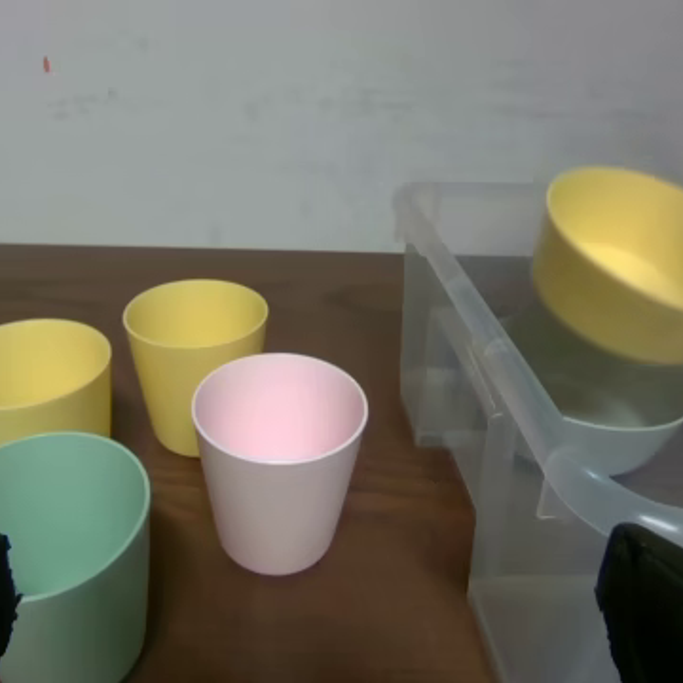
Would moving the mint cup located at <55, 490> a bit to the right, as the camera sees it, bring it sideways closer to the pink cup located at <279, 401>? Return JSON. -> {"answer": "yes"}
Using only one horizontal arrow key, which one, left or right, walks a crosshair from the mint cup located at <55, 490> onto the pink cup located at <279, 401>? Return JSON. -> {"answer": "right"}
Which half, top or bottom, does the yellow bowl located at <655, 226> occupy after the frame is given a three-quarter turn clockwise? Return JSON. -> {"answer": "top"}
